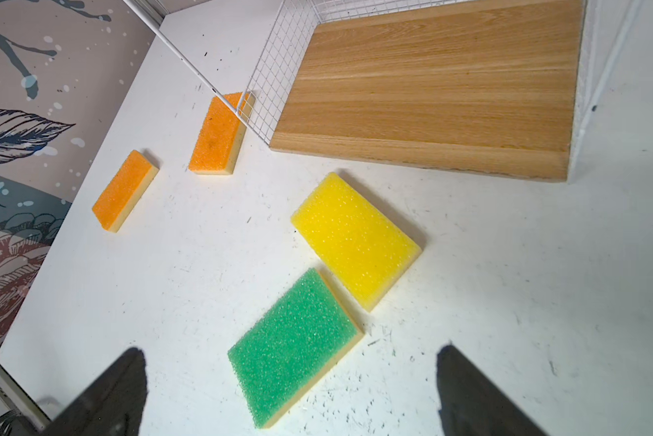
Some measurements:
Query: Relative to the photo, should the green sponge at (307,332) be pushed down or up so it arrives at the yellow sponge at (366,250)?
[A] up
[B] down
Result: [A] up
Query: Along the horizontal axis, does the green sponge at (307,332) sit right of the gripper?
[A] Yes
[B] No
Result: [A] Yes
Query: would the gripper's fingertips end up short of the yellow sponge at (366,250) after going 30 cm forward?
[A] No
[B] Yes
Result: [A] No
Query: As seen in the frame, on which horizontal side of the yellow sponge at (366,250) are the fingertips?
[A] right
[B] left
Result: [B] left
